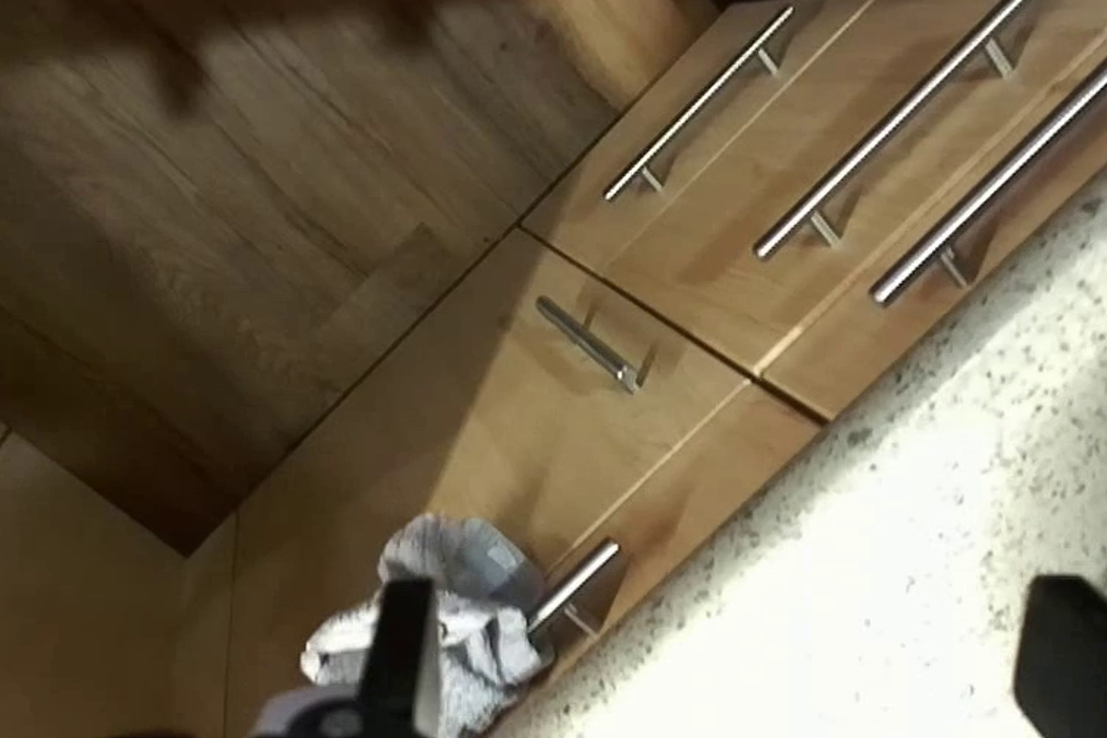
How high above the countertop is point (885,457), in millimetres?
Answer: 0 mm
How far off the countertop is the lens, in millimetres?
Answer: 372 mm
